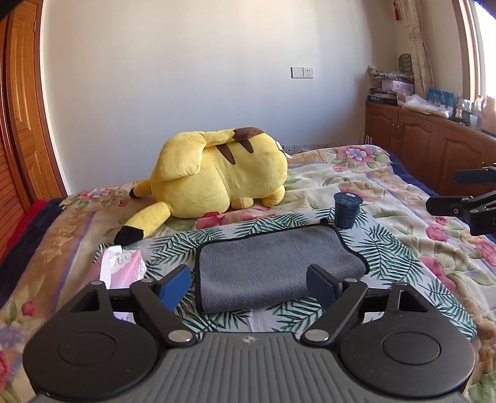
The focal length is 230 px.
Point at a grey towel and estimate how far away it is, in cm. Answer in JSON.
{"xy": [279, 267], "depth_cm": 39.0}
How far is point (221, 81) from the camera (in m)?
1.335
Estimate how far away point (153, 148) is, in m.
1.464
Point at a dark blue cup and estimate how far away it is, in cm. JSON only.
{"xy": [347, 209], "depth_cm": 46.7}
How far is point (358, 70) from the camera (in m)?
1.412
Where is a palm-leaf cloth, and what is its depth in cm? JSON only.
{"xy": [387, 248], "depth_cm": 42.3}
